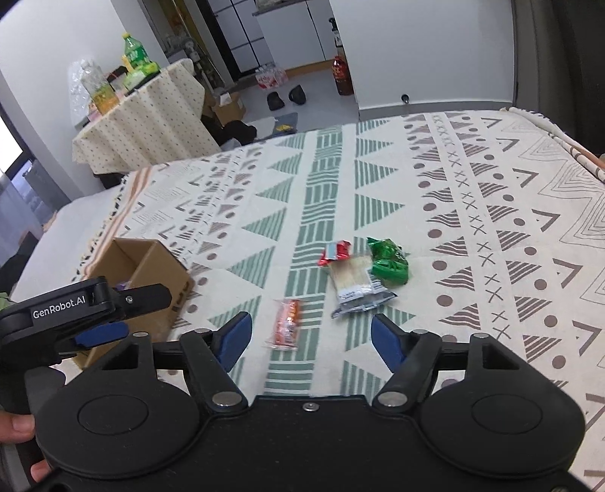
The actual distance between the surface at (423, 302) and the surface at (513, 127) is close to 16 inches.
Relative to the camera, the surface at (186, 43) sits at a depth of 88 inches.
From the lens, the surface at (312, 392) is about 10 inches away.
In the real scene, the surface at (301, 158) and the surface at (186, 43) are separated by 117 inches, point to point.
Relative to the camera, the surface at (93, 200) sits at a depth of 34 inches.
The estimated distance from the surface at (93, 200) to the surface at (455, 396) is 48 inches.
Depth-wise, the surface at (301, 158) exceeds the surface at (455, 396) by 19 inches.
